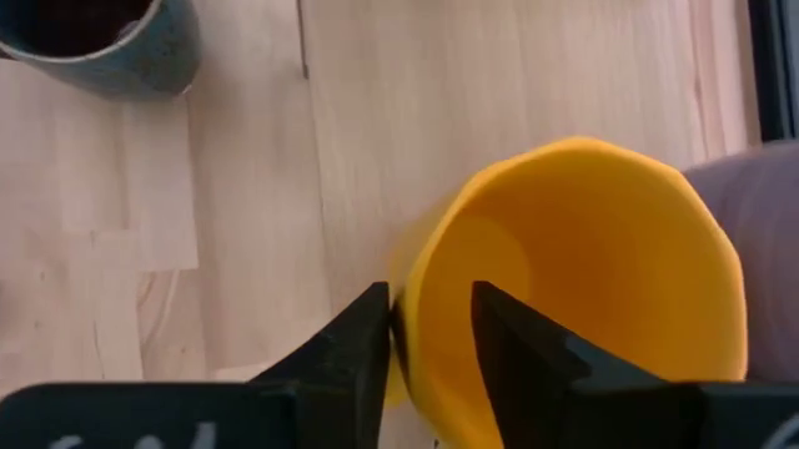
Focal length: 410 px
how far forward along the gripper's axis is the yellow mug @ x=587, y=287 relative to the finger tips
1.3 in

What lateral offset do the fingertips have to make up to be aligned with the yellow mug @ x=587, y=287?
Right: 2.3 in

